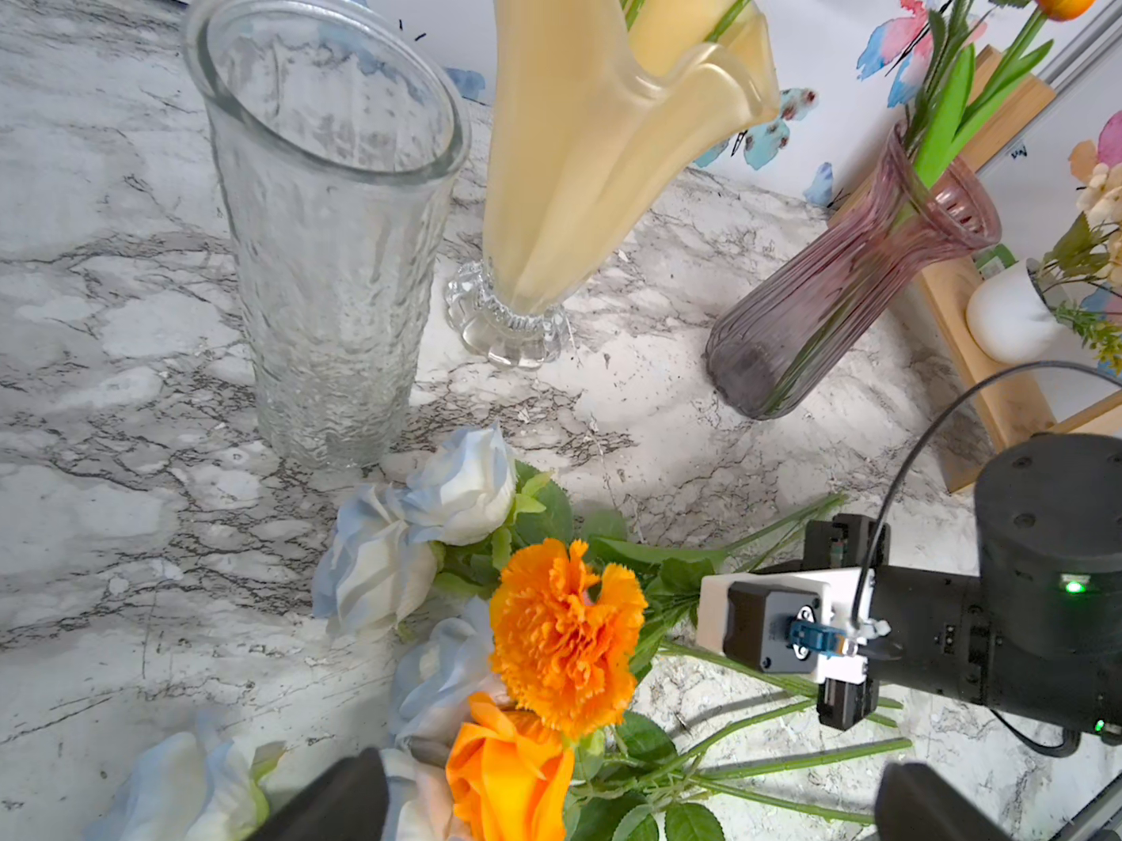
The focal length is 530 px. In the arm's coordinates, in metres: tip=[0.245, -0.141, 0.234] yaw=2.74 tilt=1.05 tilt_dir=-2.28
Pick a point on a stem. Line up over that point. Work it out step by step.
Stem: at (714, 786)
Going straight down, the gripper lands at: (475, 792)
Error right in the picture ~ 0.172 m
Error up in the picture ~ 0.005 m
Picture right, in the arm's axes = (cos(yaw), sin(yaw)) = (cos(2.74), sin(2.74)) = (-0.920, 0.391)
Picture up, in the arm's axes = (-sin(yaw), cos(yaw)) = (-0.391, -0.920)
Move = error right * picture right + error up * picture up = 0.172 * (-0.920, 0.391) + 0.005 * (-0.391, -0.920) = (-0.160, 0.063) m
New position = tip + move = (0.245, -0.141) + (-0.160, 0.063) = (0.085, -0.078) m
Distance to move = sqrt((-0.160)**2 + 0.063**2) = 0.172 m
Lined up before moving (within 0.02 m)? 0.172 >= 0.02, so no
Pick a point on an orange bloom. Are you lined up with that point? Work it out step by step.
Orange bloom: at (567, 641)
Going straight down, the gripper lands at: (475, 792)
Error right in the picture ~ 0.017 m
Error up in the picture ~ 0.043 m
Picture right, in the arm's axes = (cos(yaw), sin(yaw)) = (cos(2.74), sin(2.74)) = (-0.920, 0.391)
Picture up, in the arm's axes = (-sin(yaw), cos(yaw)) = (-0.391, -0.920)
Move = error right * picture right + error up * picture up = 0.017 * (-0.920, 0.391) + 0.043 * (-0.391, -0.920) = (-0.032, -0.033) m
New position = tip + move = (0.245, -0.141) + (-0.032, -0.033) = (0.213, -0.174) m
Distance to move = sqrt((-0.032)**2 + (-0.033)**2) = 0.046 m
Lined up (within 0.02 m)? 0.046 >= 0.02, so no
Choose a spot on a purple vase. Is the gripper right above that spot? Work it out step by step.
Purple vase: at (799, 321)
Going straight down, the gripper lands at: (475, 792)
Error right in the picture ~ 0.197 m
Error up in the picture ~ 0.287 m
Picture right, in the arm's axes = (cos(yaw), sin(yaw)) = (cos(2.74), sin(2.74)) = (-0.920, 0.391)
Picture up, in the arm's axes = (-sin(yaw), cos(yaw)) = (-0.391, -0.920)
Move = error right * picture right + error up * picture up = 0.197 * (-0.920, 0.391) + 0.287 * (-0.391, -0.920) = (-0.293, -0.187) m
New position = tip + move = (0.245, -0.141) + (-0.293, -0.187) = (-0.048, -0.328) m
Distance to move = sqrt((-0.293)**2 + (-0.187)**2) = 0.348 m
Lined up (within 0.02 m)? 0.348 >= 0.02, so no
